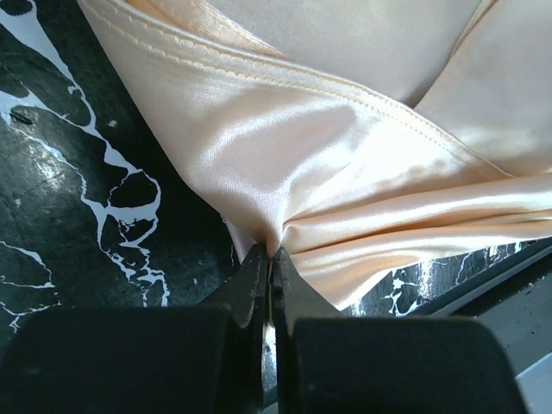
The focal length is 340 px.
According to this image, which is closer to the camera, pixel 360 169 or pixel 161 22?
pixel 161 22

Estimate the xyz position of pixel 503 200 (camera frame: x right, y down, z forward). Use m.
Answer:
(0.113, -0.005, 0.166)

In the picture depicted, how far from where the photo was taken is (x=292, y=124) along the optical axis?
129 millimetres

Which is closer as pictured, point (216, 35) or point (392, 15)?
point (216, 35)

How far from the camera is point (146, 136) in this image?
0.386 ft

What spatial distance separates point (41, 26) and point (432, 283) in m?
0.235

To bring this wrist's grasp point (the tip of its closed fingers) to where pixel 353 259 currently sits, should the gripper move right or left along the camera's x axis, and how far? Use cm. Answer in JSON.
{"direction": "right", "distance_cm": 3.7}

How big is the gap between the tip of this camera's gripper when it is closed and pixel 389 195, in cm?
6.1

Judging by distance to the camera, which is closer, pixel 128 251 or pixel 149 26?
pixel 149 26

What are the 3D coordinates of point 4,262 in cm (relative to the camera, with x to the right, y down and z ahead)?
(-9.3, 1.8, 11.4)

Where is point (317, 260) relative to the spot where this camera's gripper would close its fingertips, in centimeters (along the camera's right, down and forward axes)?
(2.0, 0.3, 0.2)

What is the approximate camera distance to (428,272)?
21.5 cm

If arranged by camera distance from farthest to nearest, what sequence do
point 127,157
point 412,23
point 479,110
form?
point 479,110
point 412,23
point 127,157

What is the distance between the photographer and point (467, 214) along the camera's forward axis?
16.8 cm

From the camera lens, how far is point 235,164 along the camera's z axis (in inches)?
4.82

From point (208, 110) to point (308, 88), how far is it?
40mm

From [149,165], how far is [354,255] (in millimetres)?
96

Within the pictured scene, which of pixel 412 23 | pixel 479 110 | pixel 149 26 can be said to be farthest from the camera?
pixel 479 110

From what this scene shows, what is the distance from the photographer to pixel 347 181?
0.146 meters

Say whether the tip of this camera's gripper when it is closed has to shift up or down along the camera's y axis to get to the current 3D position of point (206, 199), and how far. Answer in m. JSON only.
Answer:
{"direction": "up", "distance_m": 0.023}

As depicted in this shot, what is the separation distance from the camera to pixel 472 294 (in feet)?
0.823

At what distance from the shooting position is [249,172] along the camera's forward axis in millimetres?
125

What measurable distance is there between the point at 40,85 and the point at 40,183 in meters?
0.031

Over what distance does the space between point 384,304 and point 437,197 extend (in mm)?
81

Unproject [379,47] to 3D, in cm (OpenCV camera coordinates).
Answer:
(4.2, -6.6, 13.6)

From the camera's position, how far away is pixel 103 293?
13.2 cm

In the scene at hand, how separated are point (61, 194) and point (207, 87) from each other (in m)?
0.061
